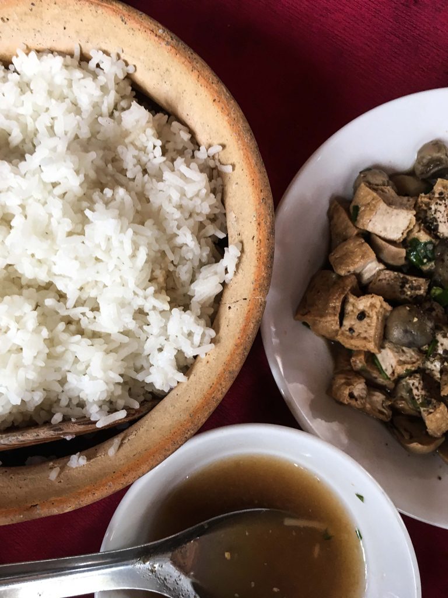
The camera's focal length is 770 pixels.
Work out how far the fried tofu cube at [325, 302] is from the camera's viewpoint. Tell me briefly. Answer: Depth: 0.31 meters.
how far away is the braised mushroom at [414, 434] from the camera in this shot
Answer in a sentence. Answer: It's about 0.32 meters away.
